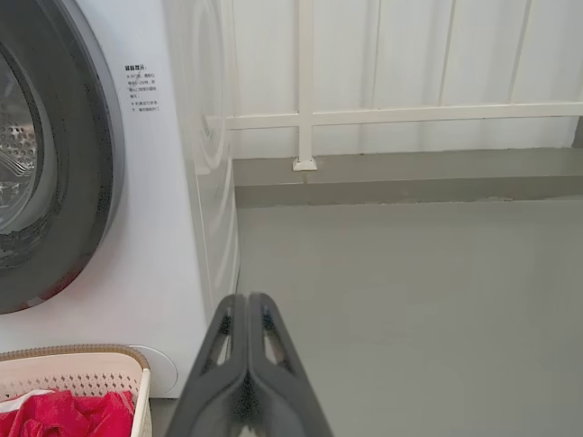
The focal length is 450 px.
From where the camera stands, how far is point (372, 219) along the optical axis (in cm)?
122.4

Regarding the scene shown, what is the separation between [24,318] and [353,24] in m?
1.161

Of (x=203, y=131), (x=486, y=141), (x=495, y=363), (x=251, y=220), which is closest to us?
(x=203, y=131)

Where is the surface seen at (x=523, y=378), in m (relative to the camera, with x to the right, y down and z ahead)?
(0.348, 0.244, 0.708)

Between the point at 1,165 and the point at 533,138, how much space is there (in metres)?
1.519

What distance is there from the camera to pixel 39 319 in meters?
0.559

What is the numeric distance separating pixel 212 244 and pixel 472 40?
1.103 meters

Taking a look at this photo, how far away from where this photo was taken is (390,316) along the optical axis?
2.787 ft

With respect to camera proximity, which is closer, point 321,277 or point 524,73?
point 321,277

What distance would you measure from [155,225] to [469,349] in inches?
22.11

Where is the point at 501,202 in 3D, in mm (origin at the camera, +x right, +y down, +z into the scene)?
(565, -42, 1297)

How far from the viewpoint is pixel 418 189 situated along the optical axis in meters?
1.331

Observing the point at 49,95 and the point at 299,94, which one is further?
the point at 299,94

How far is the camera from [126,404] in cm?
56.6

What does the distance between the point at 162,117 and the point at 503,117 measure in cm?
120.4

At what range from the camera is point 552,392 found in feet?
2.238

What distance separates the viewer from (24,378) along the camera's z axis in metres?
0.564

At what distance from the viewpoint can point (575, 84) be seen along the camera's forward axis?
1.397 metres

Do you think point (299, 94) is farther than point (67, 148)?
Yes

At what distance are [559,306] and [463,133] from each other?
2.529 ft

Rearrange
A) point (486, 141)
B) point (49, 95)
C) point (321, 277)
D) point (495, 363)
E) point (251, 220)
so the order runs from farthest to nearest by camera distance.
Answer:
point (486, 141)
point (251, 220)
point (321, 277)
point (495, 363)
point (49, 95)

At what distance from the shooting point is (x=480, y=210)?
1.258m

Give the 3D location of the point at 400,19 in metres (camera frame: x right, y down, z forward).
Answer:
(0.299, -0.560, 1.315)
